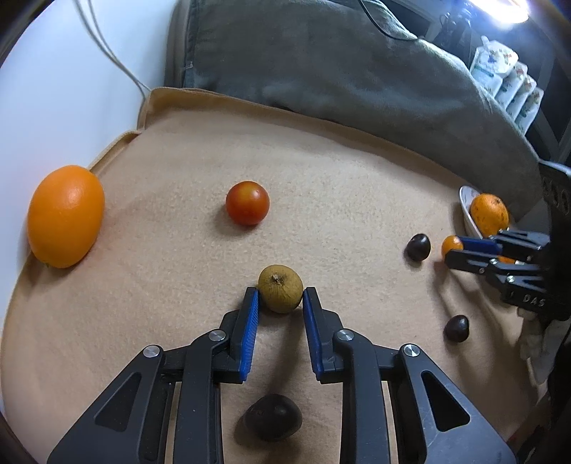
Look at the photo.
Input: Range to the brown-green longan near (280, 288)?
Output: Around 11 cm.
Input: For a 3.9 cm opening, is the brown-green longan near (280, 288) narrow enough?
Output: Yes.
